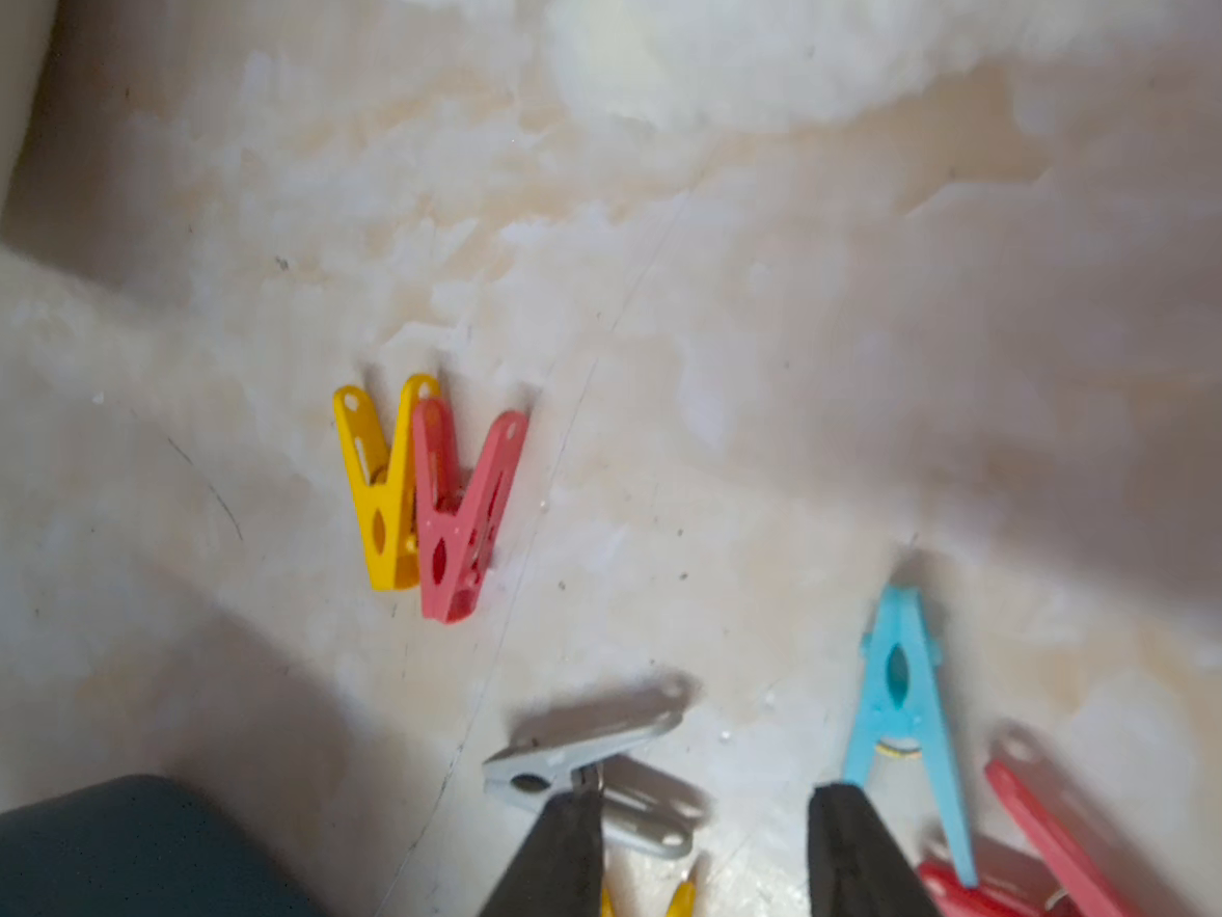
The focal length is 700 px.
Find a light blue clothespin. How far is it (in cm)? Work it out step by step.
Position in the image: (900, 719)
Endpoints: (848, 750), (948, 734)
Size in pixels = √((948 − 848)² + (750 − 734)²) = 101 px
True size ≈ 2.1 cm
Depth = focal length × true size / size in pixels = 700 × 2.1 / 101 = 14.6 cm
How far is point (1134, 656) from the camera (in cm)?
13.9
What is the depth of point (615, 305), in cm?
18.0
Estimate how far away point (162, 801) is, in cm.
21.3
